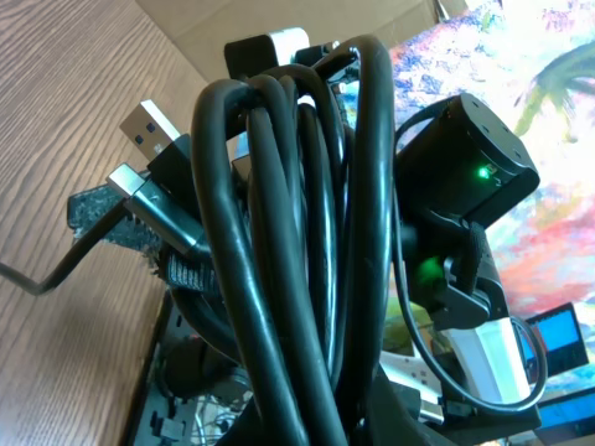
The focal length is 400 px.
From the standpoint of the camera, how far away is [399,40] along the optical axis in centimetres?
71.3

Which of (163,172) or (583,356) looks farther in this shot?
(583,356)

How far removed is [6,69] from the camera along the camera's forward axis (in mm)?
460

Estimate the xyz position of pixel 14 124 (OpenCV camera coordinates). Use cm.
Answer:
(-29.2, -10.2, 44.3)

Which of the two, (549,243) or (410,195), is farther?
(549,243)

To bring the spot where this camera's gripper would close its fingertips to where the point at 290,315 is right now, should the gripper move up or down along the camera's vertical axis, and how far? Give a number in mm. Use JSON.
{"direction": "up", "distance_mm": 19}

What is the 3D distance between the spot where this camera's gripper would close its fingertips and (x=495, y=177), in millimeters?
168

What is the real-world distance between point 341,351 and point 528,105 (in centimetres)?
93.0

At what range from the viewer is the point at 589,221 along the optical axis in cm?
107.7

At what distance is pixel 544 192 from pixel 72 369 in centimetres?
107.7

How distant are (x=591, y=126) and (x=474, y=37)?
1.258 feet

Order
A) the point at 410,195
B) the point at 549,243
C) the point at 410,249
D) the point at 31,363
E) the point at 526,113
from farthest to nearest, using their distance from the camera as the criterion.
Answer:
the point at 549,243 > the point at 526,113 > the point at 31,363 > the point at 410,249 > the point at 410,195

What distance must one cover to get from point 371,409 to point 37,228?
451 millimetres

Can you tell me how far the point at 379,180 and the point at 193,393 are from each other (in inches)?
15.74

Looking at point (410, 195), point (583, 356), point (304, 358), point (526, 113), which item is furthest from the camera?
point (583, 356)

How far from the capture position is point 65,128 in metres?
0.493

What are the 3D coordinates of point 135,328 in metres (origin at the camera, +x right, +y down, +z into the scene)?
(-0.183, 0.121, 0.476)

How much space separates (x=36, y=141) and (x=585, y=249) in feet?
4.562

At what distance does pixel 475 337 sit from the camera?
32.8 cm

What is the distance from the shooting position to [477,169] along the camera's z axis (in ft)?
0.692

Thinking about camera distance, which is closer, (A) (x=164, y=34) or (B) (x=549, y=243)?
(A) (x=164, y=34)

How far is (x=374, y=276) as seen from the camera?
0.072 metres

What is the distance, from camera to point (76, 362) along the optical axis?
0.408m

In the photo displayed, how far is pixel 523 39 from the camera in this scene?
71.4cm

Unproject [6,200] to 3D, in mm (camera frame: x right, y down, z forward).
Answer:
(-277, -22, 410)

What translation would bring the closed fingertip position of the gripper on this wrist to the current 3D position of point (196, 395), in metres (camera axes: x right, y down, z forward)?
(-0.109, 0.140, 0.319)

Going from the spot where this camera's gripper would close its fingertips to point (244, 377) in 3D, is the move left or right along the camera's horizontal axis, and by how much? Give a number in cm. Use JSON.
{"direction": "left", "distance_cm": 5.6}
